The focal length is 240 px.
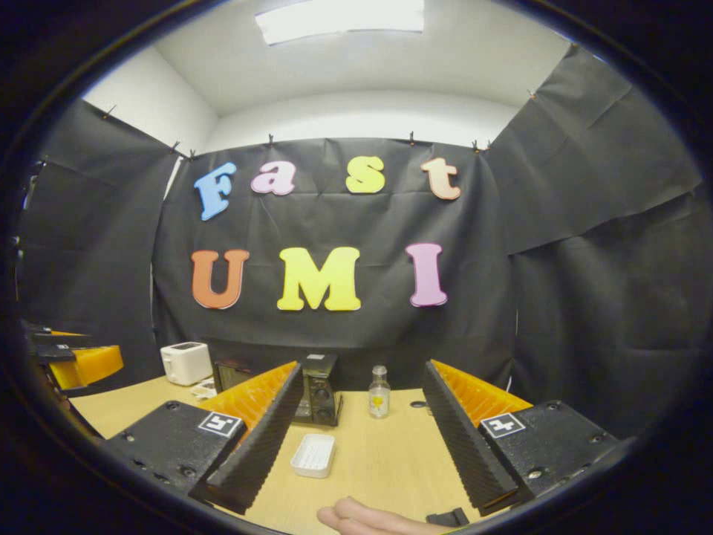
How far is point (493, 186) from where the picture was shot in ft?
3.477

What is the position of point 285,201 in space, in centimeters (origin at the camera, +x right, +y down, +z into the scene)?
(-34.5, -36.3, 108.4)

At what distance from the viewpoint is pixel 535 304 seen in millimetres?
769

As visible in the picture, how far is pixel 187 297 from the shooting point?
91.6cm

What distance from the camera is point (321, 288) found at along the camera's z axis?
3.279 feet

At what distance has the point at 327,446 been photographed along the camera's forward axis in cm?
39.5

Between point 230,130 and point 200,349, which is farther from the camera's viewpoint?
point 230,130

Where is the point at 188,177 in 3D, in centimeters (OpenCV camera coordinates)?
(-102.4, -62.7, 107.5)

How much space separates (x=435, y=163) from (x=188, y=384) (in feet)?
5.422

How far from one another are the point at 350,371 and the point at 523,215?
1091 mm

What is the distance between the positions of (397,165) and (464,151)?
45.9 centimetres

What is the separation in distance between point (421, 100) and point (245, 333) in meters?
2.559

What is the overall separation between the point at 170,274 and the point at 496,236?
159.6 cm

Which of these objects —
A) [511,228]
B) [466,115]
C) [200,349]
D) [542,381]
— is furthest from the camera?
[466,115]

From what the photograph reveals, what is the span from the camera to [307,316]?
0.968 meters

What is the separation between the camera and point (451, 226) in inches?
40.26

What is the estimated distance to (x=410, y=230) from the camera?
3.424 ft

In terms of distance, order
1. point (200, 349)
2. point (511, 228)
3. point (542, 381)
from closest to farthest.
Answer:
1. point (542, 381)
2. point (200, 349)
3. point (511, 228)

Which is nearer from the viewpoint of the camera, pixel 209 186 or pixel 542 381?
pixel 542 381

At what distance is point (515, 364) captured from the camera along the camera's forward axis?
81.4 centimetres

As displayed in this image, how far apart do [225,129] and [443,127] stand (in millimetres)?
2149

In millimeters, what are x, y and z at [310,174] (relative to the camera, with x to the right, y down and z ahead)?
(-239, -537, 1122)

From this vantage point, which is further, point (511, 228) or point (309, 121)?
point (309, 121)
